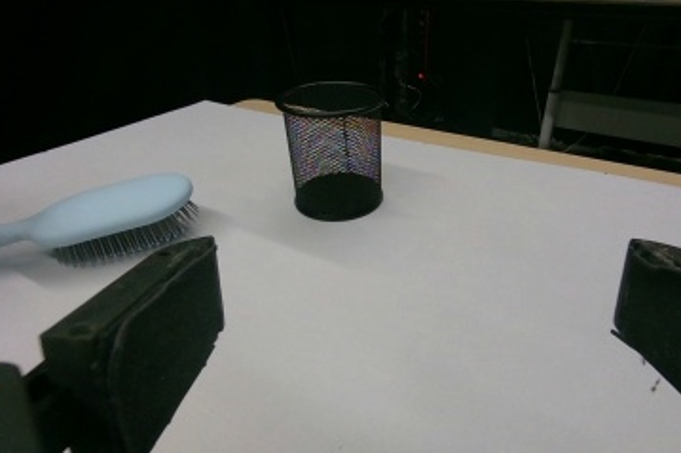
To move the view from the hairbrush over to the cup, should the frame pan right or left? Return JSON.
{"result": "right"}

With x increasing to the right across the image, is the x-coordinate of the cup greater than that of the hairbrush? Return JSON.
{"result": "yes"}

